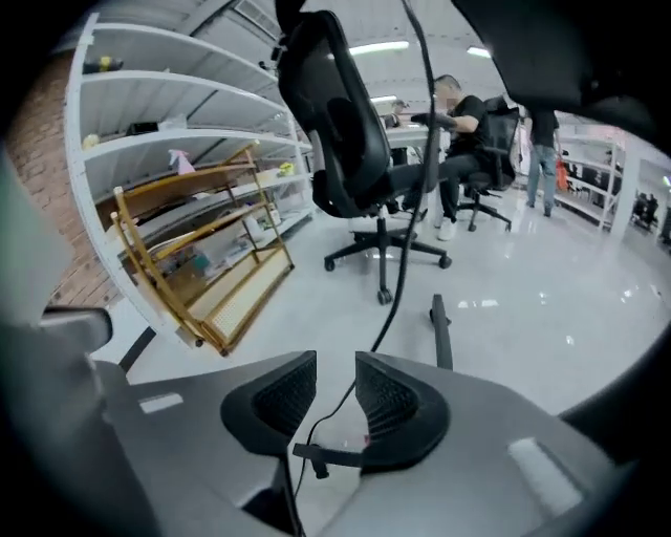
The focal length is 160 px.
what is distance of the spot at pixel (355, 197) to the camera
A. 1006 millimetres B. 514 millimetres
B
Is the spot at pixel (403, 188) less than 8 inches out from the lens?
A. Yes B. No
B
